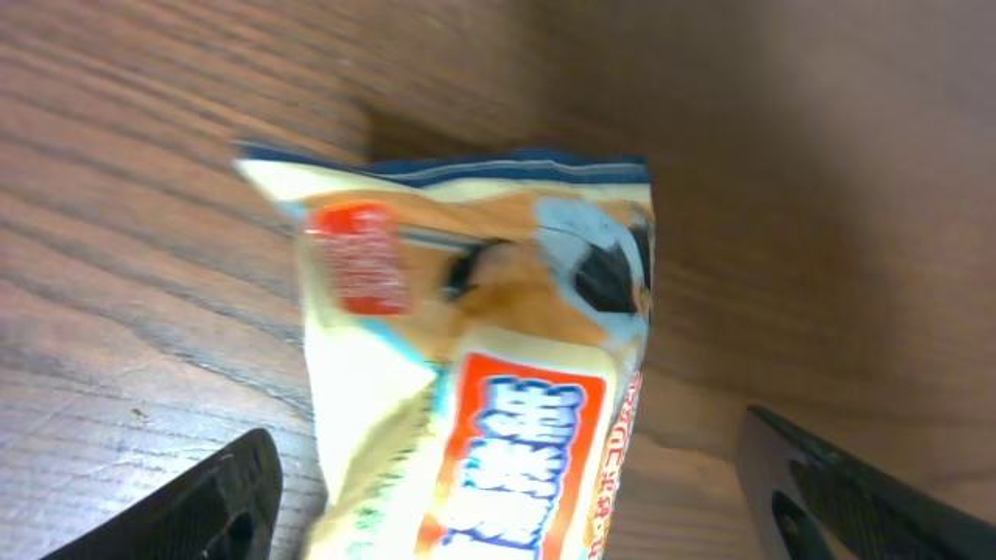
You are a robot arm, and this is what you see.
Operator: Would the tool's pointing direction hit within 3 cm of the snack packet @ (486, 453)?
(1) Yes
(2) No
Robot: 1
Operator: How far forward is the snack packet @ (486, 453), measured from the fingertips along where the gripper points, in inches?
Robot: 0.7 in
